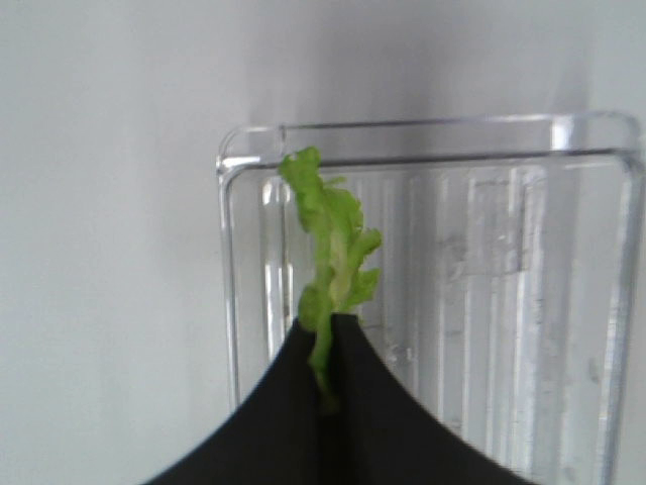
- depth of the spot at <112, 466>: 22 centimetres
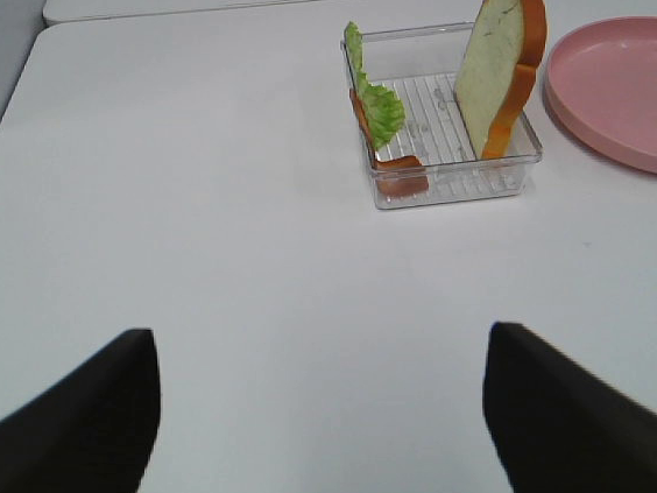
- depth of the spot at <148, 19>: 66 centimetres
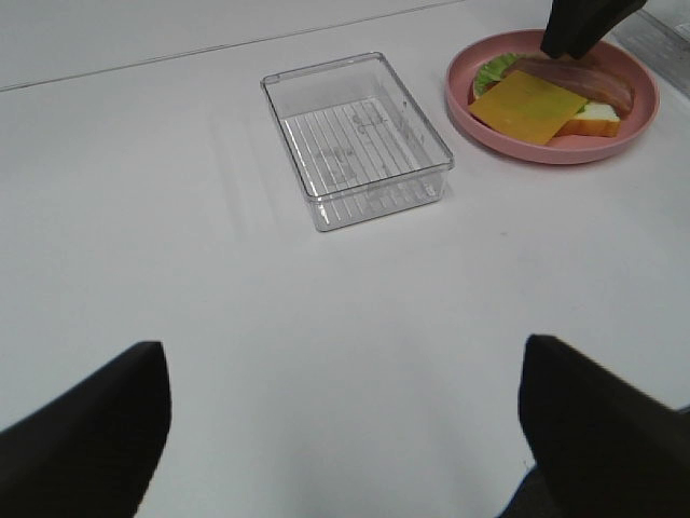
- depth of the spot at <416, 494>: 33 centimetres
